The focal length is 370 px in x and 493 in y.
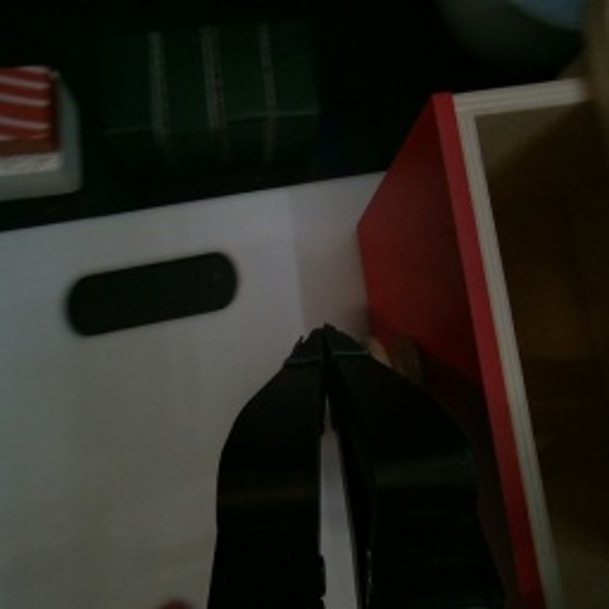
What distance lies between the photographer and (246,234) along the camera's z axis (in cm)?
19.5

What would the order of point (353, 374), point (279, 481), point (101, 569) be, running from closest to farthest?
point (279, 481) < point (353, 374) < point (101, 569)

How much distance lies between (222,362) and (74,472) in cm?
7.6

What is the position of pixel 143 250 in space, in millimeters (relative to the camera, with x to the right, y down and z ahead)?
(-80, -20, 186)

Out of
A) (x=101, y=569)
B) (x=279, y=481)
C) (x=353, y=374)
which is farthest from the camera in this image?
(x=101, y=569)

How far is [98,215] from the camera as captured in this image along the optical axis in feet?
0.608

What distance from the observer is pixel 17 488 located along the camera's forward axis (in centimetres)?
16.6

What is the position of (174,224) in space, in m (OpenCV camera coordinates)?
(-0.066, -0.031, 0.190)

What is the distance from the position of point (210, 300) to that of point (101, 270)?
0.178ft

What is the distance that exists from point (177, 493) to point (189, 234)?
95mm

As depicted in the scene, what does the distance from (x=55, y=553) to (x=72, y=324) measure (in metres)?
0.077

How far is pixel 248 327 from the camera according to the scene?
0.622 feet

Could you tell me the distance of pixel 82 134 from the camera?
189 mm

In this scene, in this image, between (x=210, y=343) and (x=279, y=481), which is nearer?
(x=279, y=481)

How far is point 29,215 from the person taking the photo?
0.181m

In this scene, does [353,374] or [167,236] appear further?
[167,236]

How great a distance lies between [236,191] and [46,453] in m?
0.130

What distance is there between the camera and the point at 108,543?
6.65 inches

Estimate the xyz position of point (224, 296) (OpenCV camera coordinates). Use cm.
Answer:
(-4.0, -0.3, 19.0)

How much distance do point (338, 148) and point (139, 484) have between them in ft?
0.543

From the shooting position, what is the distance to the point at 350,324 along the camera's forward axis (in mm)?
198

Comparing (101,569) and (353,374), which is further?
(101,569)

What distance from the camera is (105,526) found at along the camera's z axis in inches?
6.68
